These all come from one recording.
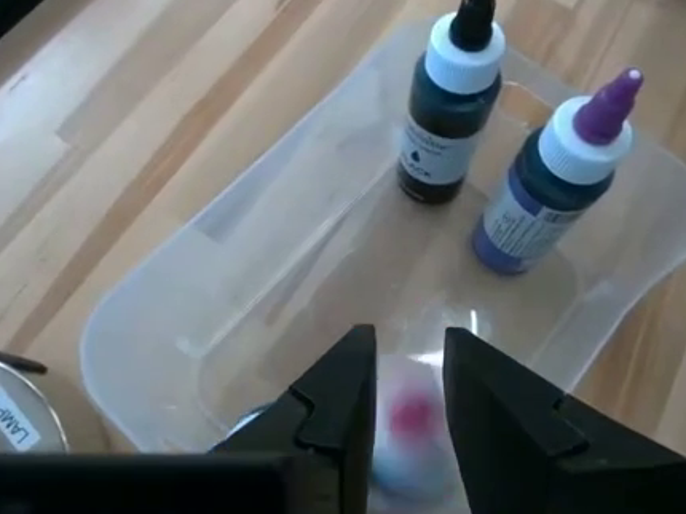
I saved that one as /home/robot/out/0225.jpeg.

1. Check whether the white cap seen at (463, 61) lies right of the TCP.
yes
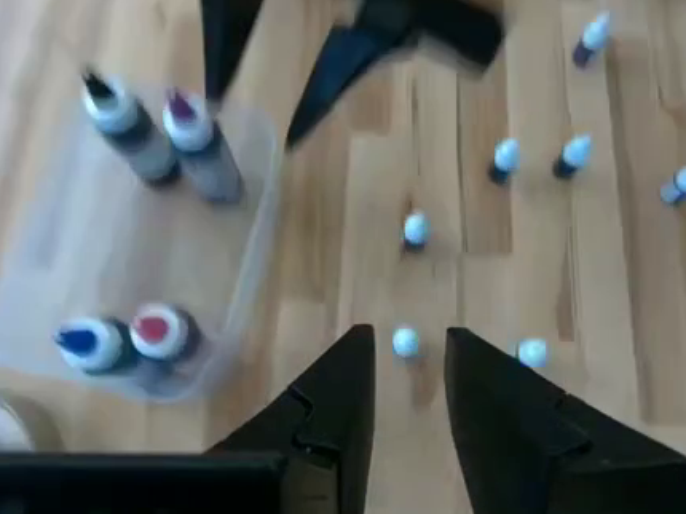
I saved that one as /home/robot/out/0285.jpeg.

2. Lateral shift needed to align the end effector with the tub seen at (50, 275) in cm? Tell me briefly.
Just about 25.5 cm left.
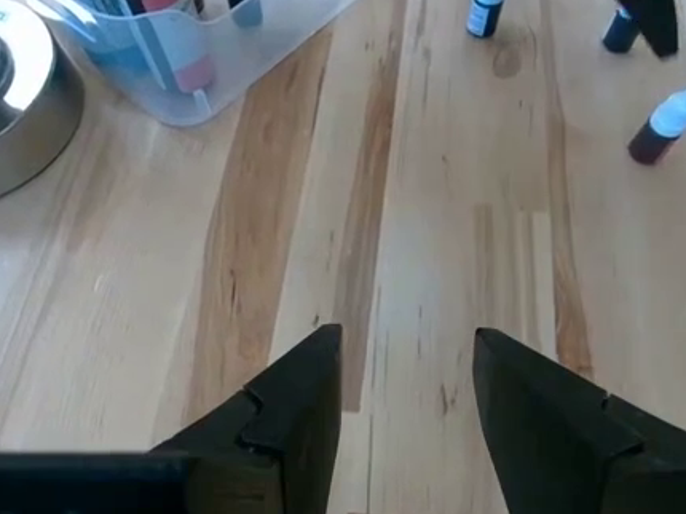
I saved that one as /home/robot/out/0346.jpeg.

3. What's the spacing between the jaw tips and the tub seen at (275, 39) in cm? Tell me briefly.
Around 25.6 cm, I'd say.
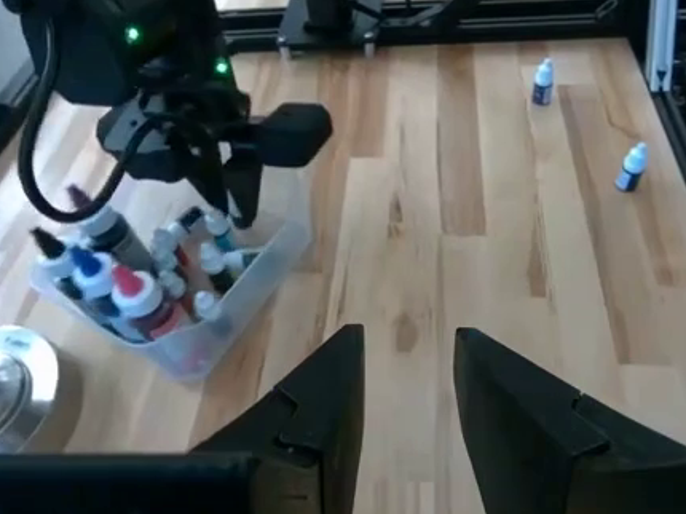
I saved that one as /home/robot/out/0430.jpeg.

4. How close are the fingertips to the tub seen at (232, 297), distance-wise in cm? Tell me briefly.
Something like 31.1 cm.
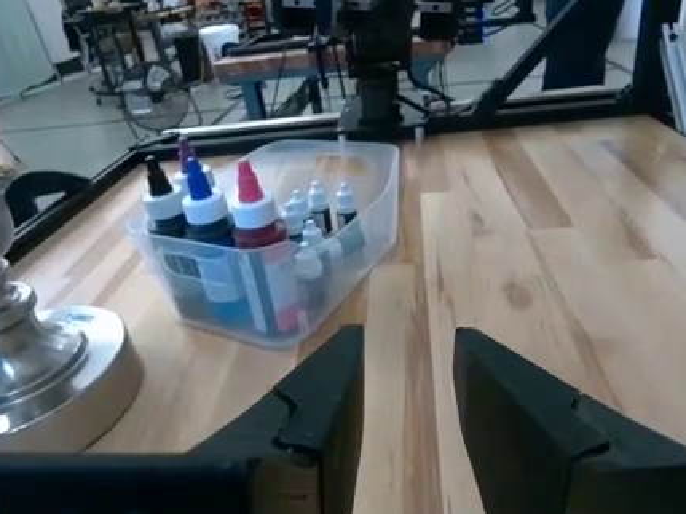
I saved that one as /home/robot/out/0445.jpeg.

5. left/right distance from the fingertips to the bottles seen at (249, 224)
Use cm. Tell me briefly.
Looks like 8.8 cm left.
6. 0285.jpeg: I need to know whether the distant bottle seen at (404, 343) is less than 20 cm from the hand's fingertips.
no
